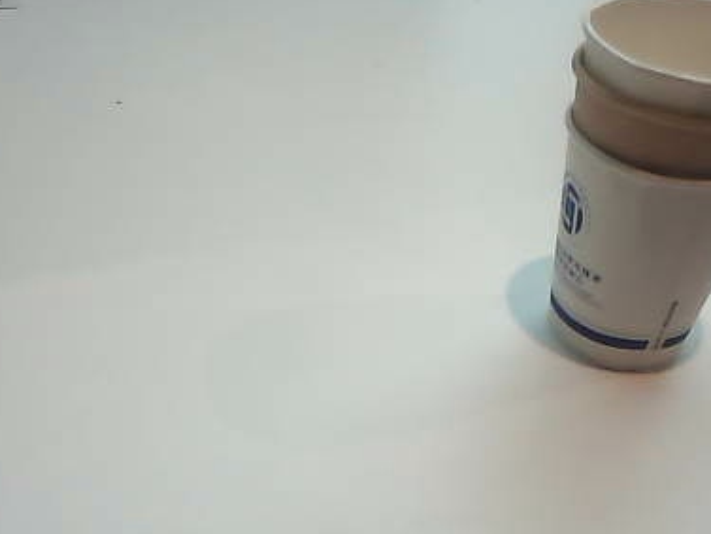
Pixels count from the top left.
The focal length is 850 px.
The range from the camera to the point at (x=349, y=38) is 0.595 meters.
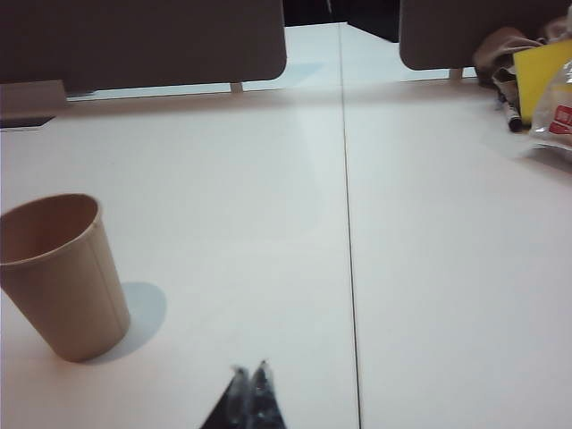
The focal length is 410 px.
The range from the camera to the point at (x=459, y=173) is 0.446 meters.
